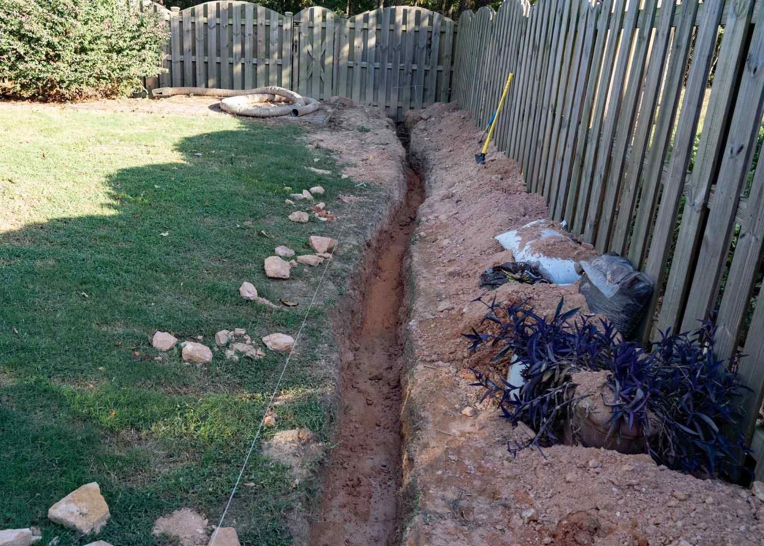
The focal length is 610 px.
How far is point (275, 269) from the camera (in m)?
5.051
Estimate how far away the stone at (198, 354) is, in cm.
384.0
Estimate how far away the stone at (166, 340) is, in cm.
389.9
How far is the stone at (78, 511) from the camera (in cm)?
260.4
